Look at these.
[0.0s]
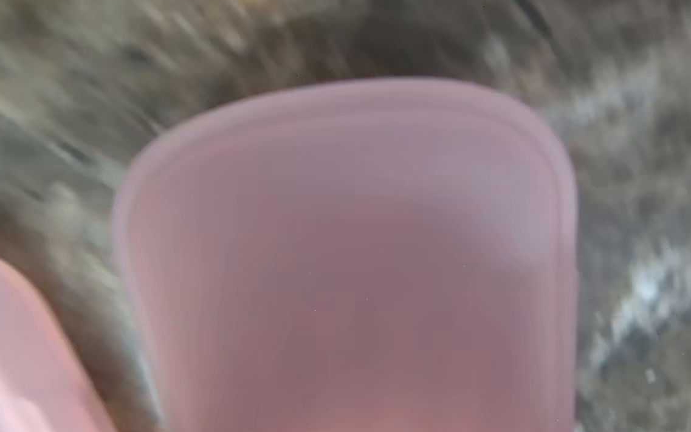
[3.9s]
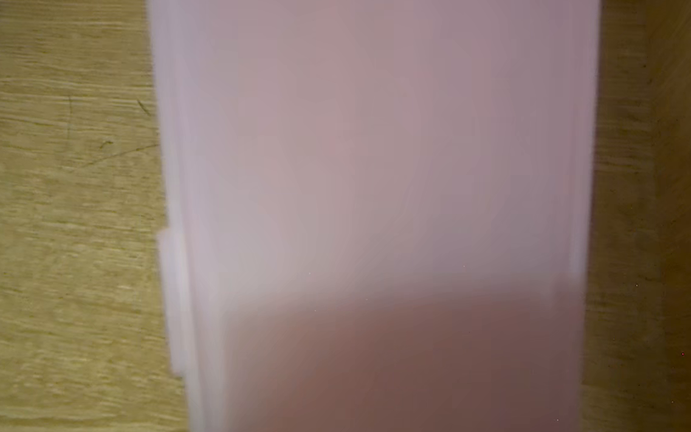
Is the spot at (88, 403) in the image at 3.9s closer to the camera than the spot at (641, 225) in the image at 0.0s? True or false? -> false
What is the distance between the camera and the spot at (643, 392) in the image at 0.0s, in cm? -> 8.9 centimeters
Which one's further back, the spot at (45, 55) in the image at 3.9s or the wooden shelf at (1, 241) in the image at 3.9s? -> the spot at (45, 55) in the image at 3.9s
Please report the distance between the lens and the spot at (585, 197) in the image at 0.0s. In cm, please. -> 7.9 centimeters
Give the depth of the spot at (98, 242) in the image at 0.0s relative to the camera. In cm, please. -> 8.7 centimeters
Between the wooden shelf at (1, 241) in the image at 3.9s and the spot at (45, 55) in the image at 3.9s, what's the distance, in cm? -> 8.5 centimeters
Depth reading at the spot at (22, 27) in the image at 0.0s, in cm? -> 7.8 centimeters
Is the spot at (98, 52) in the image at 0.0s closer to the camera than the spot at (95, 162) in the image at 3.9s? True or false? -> true
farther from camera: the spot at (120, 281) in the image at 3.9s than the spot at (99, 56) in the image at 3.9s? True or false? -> false
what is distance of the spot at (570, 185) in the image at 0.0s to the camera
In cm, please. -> 7.8 centimeters
